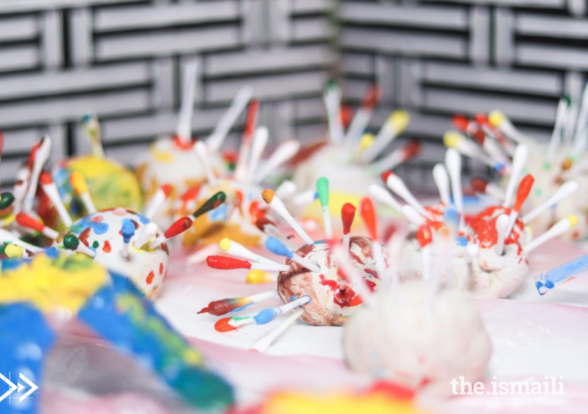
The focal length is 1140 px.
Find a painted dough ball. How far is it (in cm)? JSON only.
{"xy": [419, 338], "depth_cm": 47.6}
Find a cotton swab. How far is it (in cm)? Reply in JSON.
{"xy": [259, 316], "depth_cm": 54.5}
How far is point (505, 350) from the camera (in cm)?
53.5
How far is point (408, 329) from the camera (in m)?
0.48
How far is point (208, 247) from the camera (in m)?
0.67
